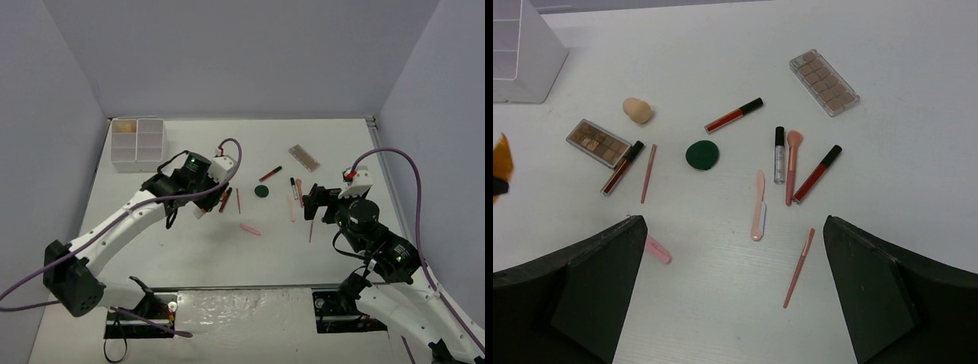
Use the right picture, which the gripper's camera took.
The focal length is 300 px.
Query: L/R offset to the beige sponge located at [637, 110] from the tips? Roughly is fine. Tell me briefly.
Result: Something like 16 cm left.
Query: Distance of the green compact located at [700, 155] from the gripper fingertips? Roughly is fine. Tell me briefly.
Result: Around 32 cm, I'd say.
Query: From the tips of the fingers, how far forward along the approach axis is the brown palette located at [598, 142]? Roughly is fine. Tell me briefly.
Result: The brown palette located at [598, 142]: 30 cm.
